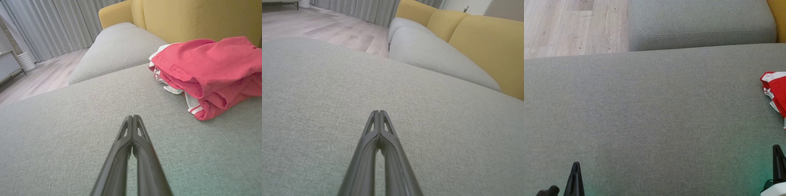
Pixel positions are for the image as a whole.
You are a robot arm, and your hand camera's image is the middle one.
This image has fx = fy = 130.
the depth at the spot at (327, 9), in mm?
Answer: 3139 mm
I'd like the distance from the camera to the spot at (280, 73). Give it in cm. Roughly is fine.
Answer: 20 cm
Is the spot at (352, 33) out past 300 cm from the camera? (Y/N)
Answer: N
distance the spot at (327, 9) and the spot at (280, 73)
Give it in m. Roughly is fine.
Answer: 3.90 m
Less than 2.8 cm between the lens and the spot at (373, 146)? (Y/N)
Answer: N
